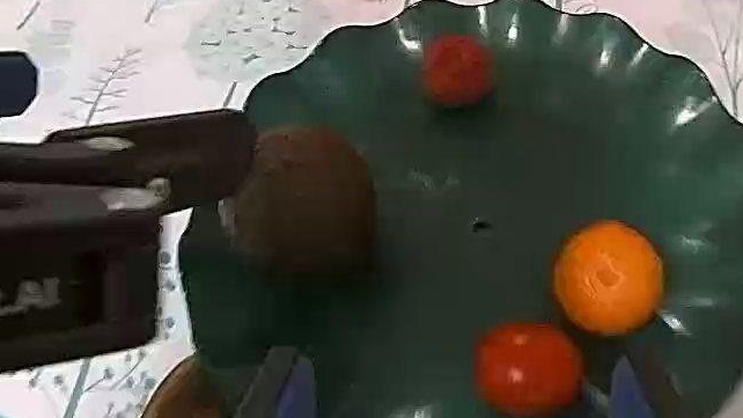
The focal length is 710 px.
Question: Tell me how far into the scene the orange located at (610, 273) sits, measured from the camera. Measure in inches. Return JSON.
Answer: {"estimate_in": 9.5}

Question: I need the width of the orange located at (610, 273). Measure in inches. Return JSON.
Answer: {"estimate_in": 1.5}

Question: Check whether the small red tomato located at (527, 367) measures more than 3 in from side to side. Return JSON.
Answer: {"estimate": false}

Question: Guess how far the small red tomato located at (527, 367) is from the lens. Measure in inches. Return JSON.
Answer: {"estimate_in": 9.1}

